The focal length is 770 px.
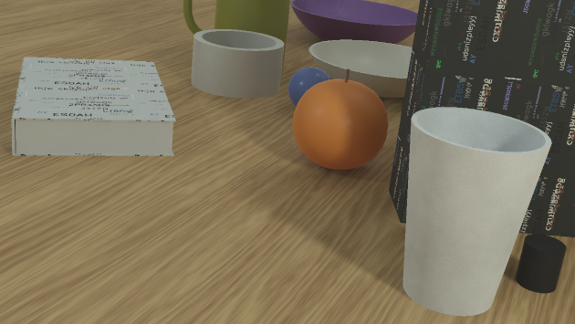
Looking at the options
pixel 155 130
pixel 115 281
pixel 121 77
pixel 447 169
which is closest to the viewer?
pixel 447 169

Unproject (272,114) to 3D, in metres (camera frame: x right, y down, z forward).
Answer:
(-0.014, -0.044, 0.724)

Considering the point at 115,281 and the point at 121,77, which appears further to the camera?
the point at 121,77

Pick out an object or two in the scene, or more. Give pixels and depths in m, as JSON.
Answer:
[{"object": "cap", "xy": [540, 263], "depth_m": 0.452}, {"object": "book", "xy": [90, 109], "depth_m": 0.594}]

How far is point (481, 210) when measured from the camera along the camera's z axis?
0.393 m

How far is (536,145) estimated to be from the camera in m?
0.419

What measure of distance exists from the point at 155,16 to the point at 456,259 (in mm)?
767

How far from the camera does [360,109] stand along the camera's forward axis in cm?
57.3

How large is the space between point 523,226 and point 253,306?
0.719ft

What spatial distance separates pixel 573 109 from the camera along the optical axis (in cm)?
50.2

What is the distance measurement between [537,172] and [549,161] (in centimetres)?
12.8

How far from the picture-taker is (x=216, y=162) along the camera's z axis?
1.964 ft

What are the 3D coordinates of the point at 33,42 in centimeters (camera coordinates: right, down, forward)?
(-28.7, -13.5, 87.7)

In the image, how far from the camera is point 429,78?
0.492m

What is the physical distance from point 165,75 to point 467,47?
0.404 m

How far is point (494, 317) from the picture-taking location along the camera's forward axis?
0.428 metres

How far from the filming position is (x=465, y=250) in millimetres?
405
